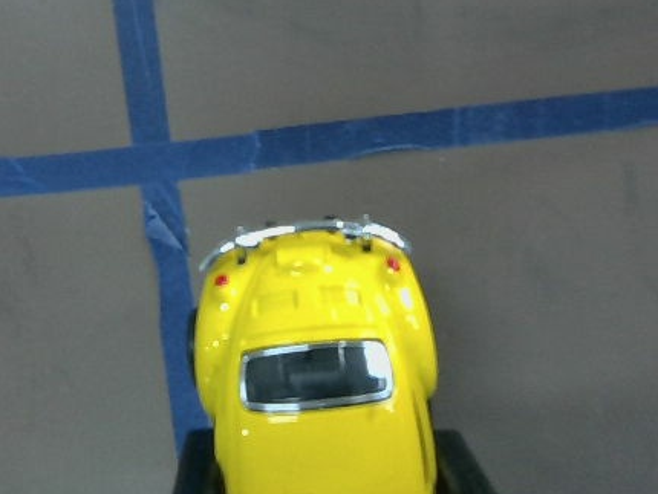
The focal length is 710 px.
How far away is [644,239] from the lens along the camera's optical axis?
7.41 inches

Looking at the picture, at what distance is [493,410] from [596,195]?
63 millimetres

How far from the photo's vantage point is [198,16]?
170 millimetres

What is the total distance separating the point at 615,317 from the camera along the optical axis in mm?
193

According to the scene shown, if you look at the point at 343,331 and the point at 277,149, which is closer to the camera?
the point at 343,331

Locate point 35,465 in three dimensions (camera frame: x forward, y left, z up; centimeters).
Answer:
(19.8, 8.3, -6.2)

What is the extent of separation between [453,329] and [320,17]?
0.088 metres

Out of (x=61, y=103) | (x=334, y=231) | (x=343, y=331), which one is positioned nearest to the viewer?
(x=343, y=331)

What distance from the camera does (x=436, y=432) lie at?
0.147 meters

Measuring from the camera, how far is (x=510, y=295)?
19.1 cm

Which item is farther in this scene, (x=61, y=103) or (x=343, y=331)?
(x=61, y=103)

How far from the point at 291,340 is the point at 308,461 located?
0.068ft

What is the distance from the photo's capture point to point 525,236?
0.614ft

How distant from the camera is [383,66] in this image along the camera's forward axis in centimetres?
17.5

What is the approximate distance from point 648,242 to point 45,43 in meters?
0.161

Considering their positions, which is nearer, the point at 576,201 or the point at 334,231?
the point at 334,231

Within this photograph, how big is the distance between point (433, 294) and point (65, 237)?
98 mm

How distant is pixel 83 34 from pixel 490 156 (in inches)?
4.18

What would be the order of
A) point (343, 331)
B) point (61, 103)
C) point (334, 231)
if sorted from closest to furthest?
point (343, 331) → point (334, 231) → point (61, 103)

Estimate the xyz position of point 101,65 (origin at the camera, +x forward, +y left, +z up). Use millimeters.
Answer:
(172, 57, 46)

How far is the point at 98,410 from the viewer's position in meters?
0.195

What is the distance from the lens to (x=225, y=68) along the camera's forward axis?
0.570ft

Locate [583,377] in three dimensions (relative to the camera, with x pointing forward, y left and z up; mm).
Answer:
(197, -67, -34)
